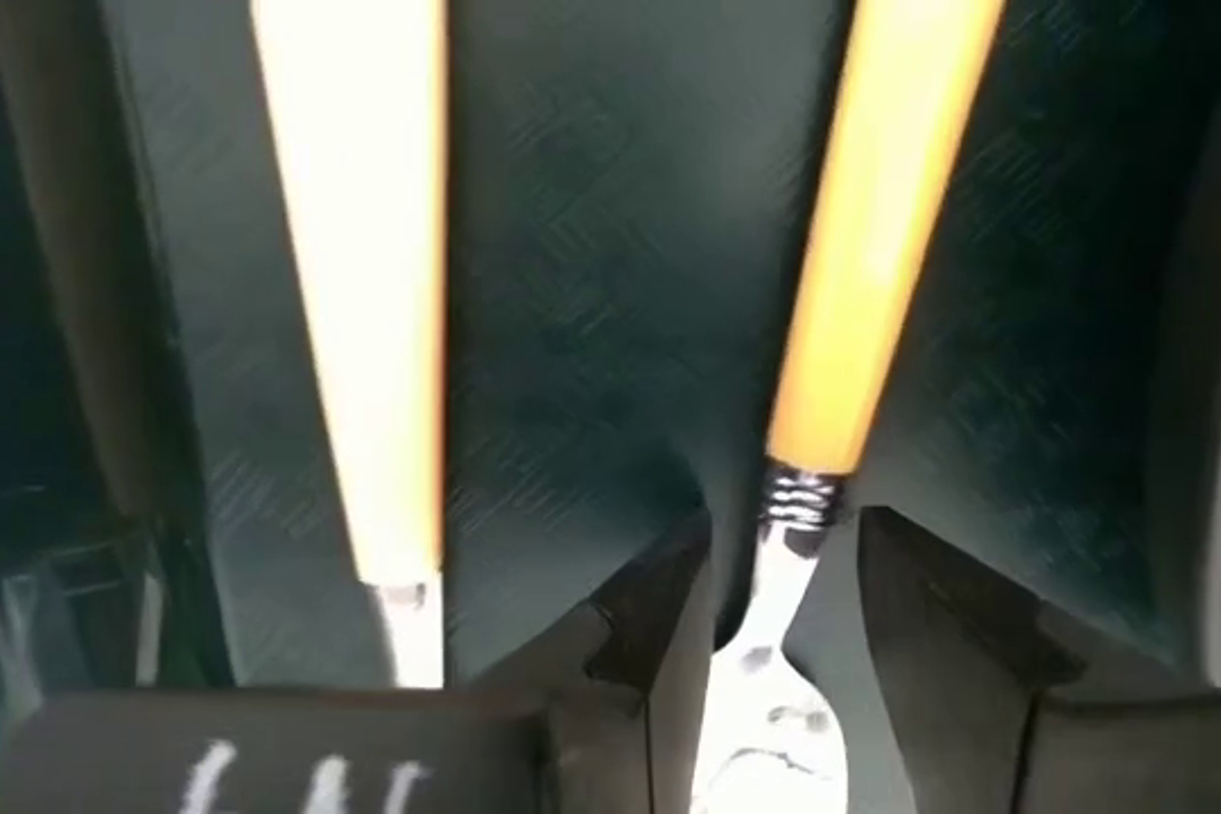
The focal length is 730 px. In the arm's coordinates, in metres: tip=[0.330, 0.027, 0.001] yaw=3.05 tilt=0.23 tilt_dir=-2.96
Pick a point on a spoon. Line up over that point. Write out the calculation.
Spoon: at (855, 249)
Spot straight below the gripper: (782, 533)
Offset right in the image: about 0.004 m
Offset up in the image: about 0.043 m
Image right, in the arm's axes = (cos(yaw), sin(yaw)) = (cos(3.05), sin(3.05)) = (-0.996, 0.091)
Image up, in the arm's axes = (-sin(yaw), cos(yaw)) = (-0.091, -0.996)
Move = offset right * image right + offset up * image up = 0.004 * (-0.996, 0.091) + 0.043 * (-0.091, -0.996) = (-0.008, -0.042) m
Goal = tip + move = (0.330, 0.027) + (-0.008, -0.042) = (0.322, -0.015) m
Distance to move = sqrt((-0.008)^2 + (-0.042)^2) = 0.043 m
Lined up already (within 0.02 m)? 0.043 >= 0.02, so no
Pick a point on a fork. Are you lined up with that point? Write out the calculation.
Fork: at (356, 270)
Spot straight below the gripper: (782, 533)
Offset right in the image: about -0.053 m
Offset up in the image: about 0.040 m
Image right, in the arm's axes = (cos(yaw), sin(yaw)) = (cos(3.05), sin(3.05)) = (-0.996, 0.091)
Image up, in the arm's axes = (-sin(yaw), cos(yaw)) = (-0.091, -0.996)
Move = offset right * image right + offset up * image up = -0.053 * (-0.996, 0.091) + 0.040 * (-0.091, -0.996) = (0.049, -0.045) m
Goal = tip + move = (0.330, 0.027) + (0.049, -0.045) = (0.379, -0.018) m
Distance to move = sqrt(0.049^2 + (-0.045)^2) = 0.067 m
Lined up (within 0.02 m)? 0.067 >= 0.02, so no
